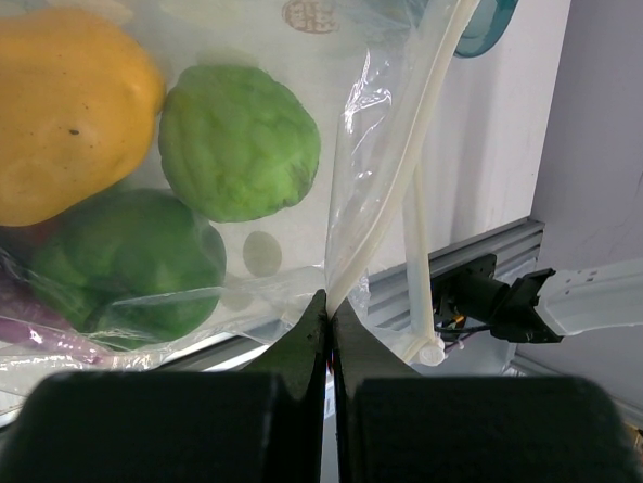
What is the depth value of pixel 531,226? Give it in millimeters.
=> 752mm.
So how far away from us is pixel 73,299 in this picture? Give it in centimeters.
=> 18.9cm.
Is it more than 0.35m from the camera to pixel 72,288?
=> No.
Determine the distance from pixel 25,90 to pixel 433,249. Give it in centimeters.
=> 45.8cm.
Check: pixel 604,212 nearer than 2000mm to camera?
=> Yes.
